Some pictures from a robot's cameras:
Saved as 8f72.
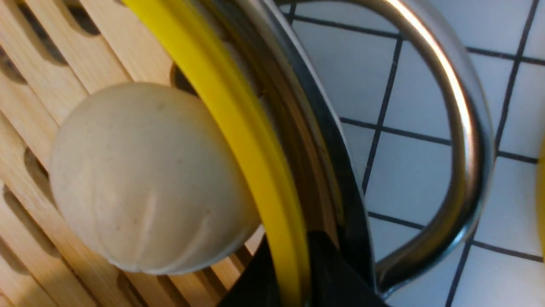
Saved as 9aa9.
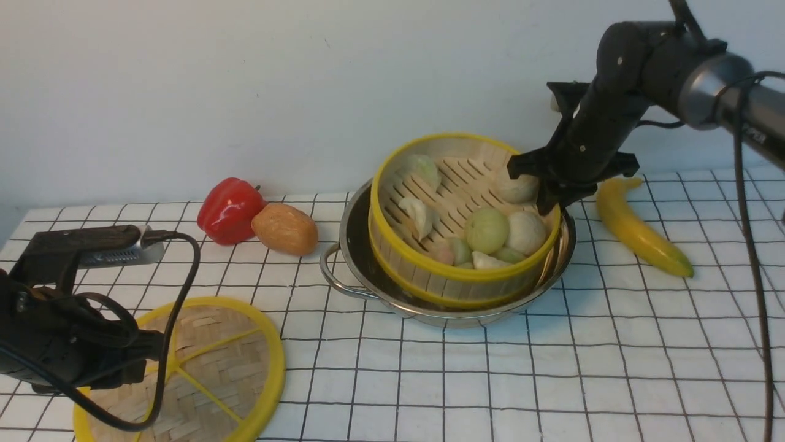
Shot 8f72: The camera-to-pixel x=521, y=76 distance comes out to 151 mm.
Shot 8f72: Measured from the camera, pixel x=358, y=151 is 167 mm away.
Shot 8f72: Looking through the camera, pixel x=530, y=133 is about 152 mm away.
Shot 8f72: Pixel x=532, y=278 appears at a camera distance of 158 mm.
